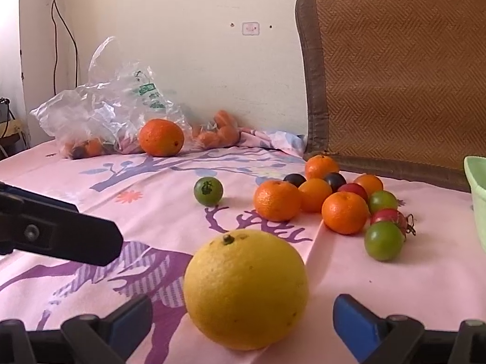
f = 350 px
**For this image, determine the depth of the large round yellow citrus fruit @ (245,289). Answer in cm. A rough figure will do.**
15 centimetres

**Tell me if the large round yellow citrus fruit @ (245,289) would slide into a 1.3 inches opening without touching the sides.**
no

